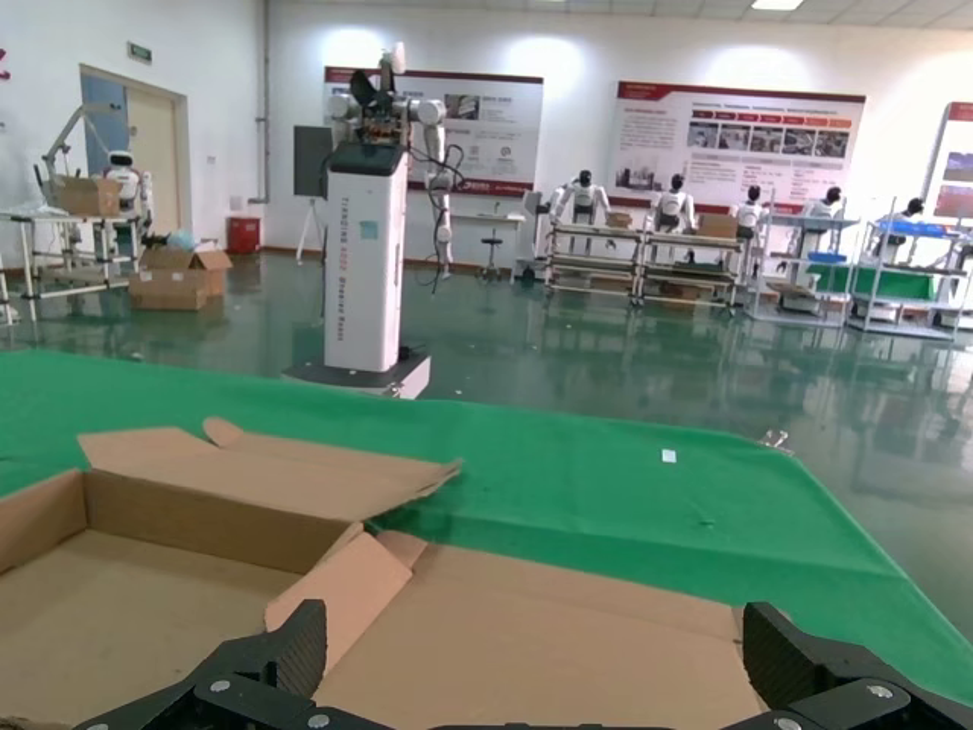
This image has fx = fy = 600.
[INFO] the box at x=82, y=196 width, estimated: 277 millimeters
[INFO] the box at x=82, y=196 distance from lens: 4562 millimeters
